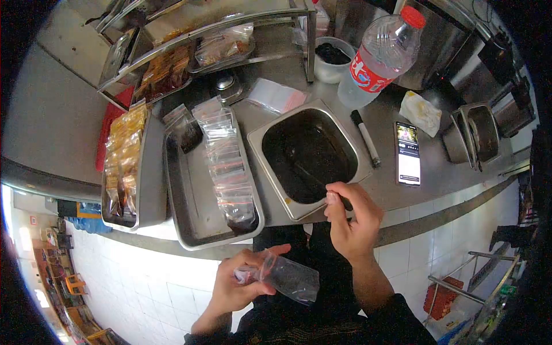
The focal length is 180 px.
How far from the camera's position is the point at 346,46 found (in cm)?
35.9

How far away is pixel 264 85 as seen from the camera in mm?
431

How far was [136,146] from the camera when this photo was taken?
0.32 m

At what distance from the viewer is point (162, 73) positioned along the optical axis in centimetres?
40.1

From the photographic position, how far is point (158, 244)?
4.607 ft

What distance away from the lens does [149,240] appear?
4.572 ft

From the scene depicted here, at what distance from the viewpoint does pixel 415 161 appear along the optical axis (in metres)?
0.35

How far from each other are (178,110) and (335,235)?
1.355 ft

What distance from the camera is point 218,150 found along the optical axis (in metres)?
0.37

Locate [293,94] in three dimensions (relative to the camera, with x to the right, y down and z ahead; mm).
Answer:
(52, -194, 420)

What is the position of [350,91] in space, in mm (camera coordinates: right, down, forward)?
(191, -195, 378)

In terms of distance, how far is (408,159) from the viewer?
0.35 m

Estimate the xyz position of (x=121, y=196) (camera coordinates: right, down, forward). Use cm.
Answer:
(-38.4, 6.5, 32.3)

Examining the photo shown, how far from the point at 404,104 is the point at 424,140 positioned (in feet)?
0.37

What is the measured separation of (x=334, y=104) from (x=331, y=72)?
0.308 ft
